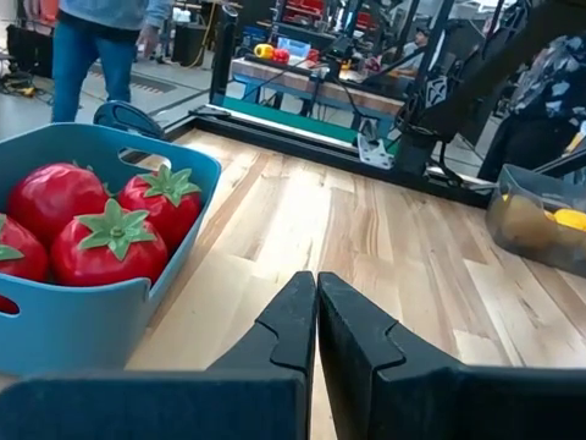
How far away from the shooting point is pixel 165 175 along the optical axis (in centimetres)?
31.5

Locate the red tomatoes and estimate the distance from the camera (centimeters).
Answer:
[109,238], 22.7 centimeters

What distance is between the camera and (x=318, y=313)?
86 mm

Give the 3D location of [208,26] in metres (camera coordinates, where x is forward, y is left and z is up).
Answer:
(5.447, 1.179, 2.681)

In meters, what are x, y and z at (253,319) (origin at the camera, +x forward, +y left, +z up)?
(0.291, 0.029, -0.074)

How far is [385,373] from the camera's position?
2.23 inches

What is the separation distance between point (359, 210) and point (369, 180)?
140 mm

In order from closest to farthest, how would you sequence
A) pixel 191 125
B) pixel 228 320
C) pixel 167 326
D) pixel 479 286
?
pixel 167 326
pixel 228 320
pixel 479 286
pixel 191 125

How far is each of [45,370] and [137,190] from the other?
0.14 metres

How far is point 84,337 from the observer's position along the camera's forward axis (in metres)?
0.18

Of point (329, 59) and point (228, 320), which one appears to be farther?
point (329, 59)

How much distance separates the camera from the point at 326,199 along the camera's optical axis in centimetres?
52.8

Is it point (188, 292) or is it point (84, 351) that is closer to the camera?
point (84, 351)

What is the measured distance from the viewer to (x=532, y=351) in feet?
1.11

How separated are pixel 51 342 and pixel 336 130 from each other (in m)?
1.46

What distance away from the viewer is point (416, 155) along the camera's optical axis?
64.5 cm

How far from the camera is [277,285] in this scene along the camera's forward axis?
0.34m

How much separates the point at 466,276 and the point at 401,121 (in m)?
0.31

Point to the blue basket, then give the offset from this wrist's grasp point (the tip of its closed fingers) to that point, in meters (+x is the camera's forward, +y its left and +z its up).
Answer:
(72,330), offset (0.065, 0.107, -0.030)
